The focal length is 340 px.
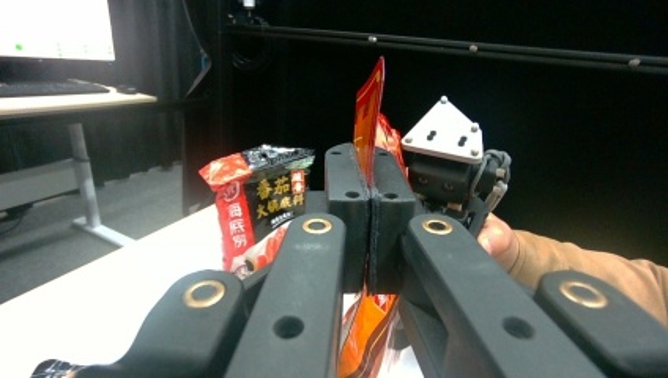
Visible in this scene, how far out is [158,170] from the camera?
2.596 metres

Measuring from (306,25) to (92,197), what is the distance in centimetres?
132.8

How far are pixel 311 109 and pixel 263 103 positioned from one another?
24.1 centimetres

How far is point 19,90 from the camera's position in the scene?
4.008 feet

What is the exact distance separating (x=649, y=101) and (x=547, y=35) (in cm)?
30.1

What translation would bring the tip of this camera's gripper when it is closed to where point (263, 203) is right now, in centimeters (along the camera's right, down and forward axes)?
(-9.4, 2.3, 32.7)

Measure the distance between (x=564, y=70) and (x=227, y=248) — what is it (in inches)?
39.42

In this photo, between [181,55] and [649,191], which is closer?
[649,191]

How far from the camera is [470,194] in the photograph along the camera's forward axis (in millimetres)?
255

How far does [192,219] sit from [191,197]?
3.328 feet

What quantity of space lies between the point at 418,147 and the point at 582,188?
97.6 centimetres

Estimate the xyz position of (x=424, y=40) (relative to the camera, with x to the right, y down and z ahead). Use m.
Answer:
(0.277, -0.457, 1.042)

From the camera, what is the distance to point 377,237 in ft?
0.285

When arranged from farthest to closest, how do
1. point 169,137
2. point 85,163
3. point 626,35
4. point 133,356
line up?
point 169,137 → point 85,163 → point 626,35 → point 133,356

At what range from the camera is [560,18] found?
911 mm

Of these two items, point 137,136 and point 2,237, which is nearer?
point 2,237

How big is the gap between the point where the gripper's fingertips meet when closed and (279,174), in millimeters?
342

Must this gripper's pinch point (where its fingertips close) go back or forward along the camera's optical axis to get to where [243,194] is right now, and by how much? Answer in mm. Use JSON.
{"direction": "forward", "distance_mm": 303}

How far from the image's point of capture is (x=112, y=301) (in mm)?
444

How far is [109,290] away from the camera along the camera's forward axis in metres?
0.462

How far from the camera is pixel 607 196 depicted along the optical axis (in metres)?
0.942

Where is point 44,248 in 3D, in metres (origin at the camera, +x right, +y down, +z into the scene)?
(-1.374, 0.279, 1.611)

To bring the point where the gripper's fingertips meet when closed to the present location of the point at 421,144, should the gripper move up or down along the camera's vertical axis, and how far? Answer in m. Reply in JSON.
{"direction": "up", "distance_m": 0.028}

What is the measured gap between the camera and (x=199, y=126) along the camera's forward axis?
151.2cm

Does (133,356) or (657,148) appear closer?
(133,356)

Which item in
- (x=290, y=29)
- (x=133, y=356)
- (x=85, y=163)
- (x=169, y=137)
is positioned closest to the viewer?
(x=133, y=356)

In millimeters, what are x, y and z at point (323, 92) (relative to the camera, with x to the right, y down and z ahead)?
(-40, -377, 1325)
